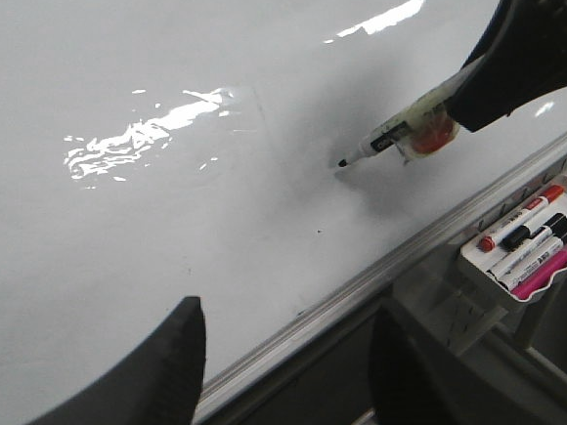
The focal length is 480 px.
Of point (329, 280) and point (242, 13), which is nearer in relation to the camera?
point (242, 13)

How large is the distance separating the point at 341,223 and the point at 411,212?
6.4 centimetres

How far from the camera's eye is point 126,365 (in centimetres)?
8.2

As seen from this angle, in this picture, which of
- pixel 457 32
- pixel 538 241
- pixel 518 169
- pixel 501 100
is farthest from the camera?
pixel 538 241

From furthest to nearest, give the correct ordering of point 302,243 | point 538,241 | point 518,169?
point 538,241
point 518,169
point 302,243

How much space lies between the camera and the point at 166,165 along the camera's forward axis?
0.934 feet

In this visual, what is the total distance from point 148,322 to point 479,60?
0.774ft

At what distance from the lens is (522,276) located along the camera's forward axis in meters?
0.52

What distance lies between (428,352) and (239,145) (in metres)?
0.23

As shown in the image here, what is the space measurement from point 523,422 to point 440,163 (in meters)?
0.33

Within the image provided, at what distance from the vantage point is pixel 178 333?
0.303 feet

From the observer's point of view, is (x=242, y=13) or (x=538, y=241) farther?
(x=538, y=241)

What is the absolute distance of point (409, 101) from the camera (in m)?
0.36

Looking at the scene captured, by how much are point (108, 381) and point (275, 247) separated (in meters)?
0.25

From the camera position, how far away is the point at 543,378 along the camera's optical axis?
1.12m

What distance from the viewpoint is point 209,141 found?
29.5cm

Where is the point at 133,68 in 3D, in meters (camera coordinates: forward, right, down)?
(0.272, -0.085, -0.081)

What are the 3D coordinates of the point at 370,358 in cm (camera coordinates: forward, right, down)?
(11.4, 2.0, 3.4)

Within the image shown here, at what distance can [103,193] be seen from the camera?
0.27 m

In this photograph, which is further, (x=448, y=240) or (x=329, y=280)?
(x=448, y=240)

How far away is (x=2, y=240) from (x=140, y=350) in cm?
20.1

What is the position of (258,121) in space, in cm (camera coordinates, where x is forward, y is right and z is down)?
(30.9, -1.6, -5.9)

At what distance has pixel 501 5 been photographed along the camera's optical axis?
0.809ft
